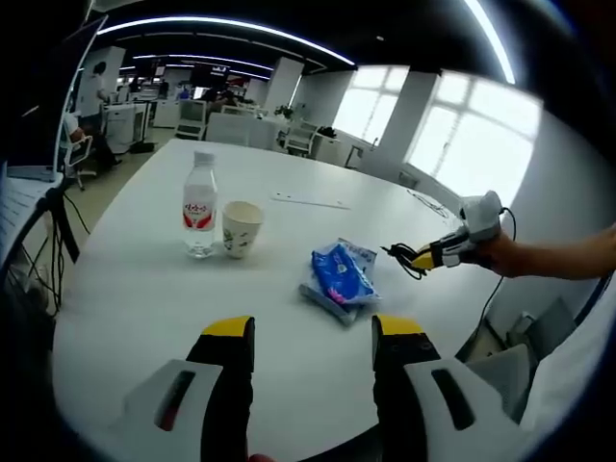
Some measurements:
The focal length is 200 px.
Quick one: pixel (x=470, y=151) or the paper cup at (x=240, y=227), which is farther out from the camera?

Probably pixel (x=470, y=151).

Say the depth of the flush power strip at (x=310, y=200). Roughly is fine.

Close to 65 cm.

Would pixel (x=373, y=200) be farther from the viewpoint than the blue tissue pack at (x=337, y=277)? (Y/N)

Y

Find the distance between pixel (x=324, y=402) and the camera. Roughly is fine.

Roughly 18 cm.

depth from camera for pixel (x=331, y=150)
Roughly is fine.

I'd estimate 338 cm.

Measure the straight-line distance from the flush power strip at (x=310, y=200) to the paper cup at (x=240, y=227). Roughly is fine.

That's roughly 38 cm.

